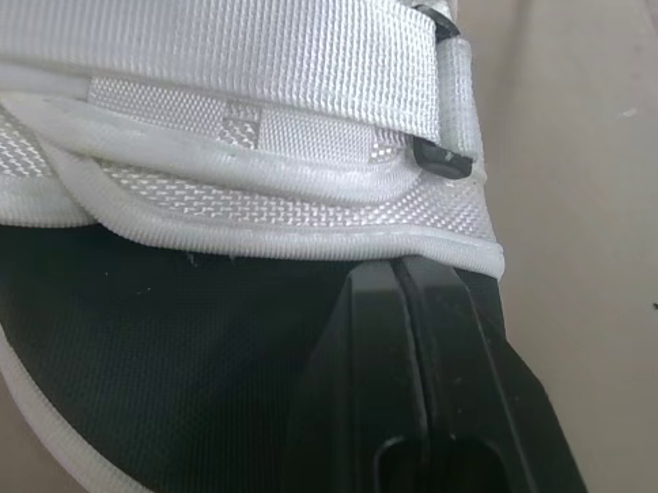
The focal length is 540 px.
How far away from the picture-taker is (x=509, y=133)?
184 mm

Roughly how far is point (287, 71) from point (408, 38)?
0.03m

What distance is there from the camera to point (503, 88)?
0.656 feet

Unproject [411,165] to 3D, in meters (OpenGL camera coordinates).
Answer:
(0.015, 0.015, -0.098)

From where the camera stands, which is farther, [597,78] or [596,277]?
[597,78]

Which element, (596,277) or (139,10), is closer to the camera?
(139,10)

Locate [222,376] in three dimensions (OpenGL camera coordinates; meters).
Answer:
(-0.017, -0.020, -0.084)

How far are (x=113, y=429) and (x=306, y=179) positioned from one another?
0.05 meters

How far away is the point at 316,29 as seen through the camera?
0.09 metres

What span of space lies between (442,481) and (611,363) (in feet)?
0.32

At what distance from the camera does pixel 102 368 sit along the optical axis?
0.08 meters

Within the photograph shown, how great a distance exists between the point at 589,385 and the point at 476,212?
0.192ft

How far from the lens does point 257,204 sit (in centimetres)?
8.9

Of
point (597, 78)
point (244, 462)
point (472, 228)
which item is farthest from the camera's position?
point (597, 78)

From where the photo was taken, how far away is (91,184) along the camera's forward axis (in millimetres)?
85

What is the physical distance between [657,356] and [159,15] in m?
0.14

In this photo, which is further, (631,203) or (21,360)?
(631,203)

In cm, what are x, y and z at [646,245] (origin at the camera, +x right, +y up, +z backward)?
(10.0, 0.0, -16.3)

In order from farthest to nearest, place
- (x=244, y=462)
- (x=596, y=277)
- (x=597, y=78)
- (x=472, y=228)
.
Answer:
(x=597, y=78)
(x=596, y=277)
(x=472, y=228)
(x=244, y=462)

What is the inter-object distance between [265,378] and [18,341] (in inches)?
1.59

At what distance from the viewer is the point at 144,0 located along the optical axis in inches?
3.28

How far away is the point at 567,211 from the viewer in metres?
0.17

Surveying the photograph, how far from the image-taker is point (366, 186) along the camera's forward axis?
0.302 feet
